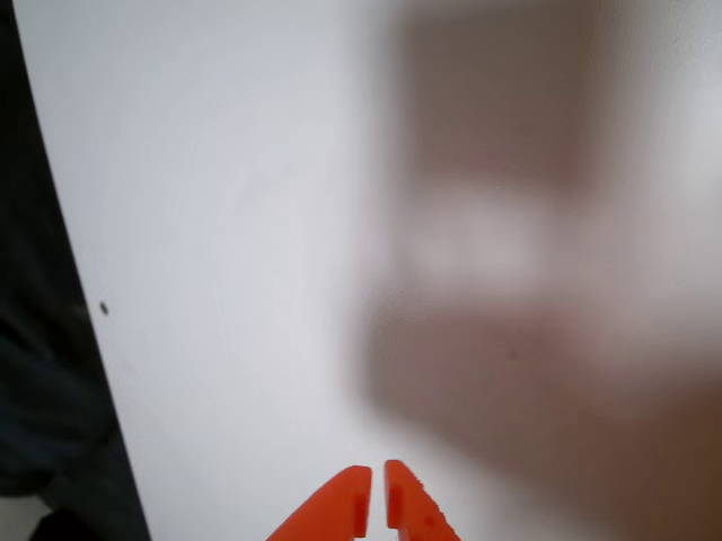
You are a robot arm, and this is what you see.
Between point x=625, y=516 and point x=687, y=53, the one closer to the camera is point x=687, y=53.
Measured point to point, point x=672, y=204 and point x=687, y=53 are 0.027m apart.
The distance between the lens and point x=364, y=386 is 0.138m.
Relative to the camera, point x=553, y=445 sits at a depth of 0.108m.
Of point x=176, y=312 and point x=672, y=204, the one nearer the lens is point x=672, y=204.
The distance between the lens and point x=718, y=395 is 0.083m.
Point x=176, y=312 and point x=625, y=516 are 0.184m apart.
